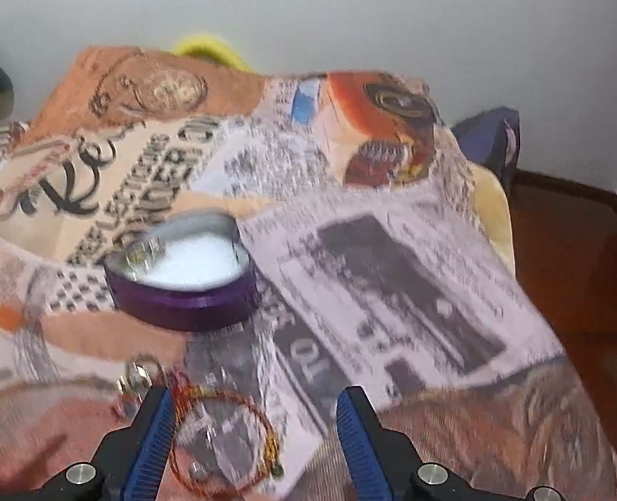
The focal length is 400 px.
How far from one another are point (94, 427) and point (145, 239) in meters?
0.14

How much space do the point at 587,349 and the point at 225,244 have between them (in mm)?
1246

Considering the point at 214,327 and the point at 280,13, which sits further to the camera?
the point at 280,13

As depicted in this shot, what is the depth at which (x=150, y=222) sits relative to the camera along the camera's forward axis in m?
0.34

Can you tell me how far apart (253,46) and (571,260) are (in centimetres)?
144.2

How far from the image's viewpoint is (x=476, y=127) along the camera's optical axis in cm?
136.1

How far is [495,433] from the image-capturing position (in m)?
0.18

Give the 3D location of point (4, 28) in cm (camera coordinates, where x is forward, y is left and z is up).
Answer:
(113.8, 120.3, 100.3)

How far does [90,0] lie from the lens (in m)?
1.15

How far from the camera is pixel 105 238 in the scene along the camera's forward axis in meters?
0.32

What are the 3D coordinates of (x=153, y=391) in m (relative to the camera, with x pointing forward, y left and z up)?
(0.106, 0.045, -0.041)

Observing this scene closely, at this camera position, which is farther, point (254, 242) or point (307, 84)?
point (307, 84)

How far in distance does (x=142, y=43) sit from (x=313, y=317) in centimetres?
148.6

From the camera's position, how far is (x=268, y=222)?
33.7 cm

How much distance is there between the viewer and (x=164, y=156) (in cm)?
41.3

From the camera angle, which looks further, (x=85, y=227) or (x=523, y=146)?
(x=523, y=146)

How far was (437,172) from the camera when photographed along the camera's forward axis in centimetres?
48.1

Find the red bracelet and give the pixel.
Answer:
[225, 442]
